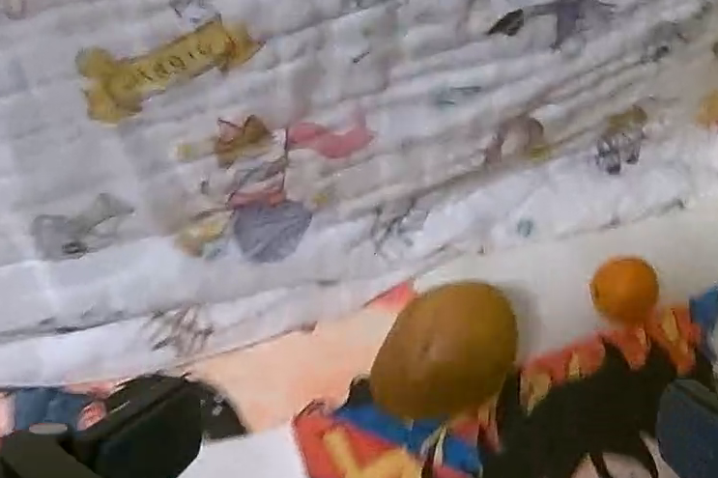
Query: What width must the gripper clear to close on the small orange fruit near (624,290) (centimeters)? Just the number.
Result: 3.5
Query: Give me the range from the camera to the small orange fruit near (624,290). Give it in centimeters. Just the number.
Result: 34.5
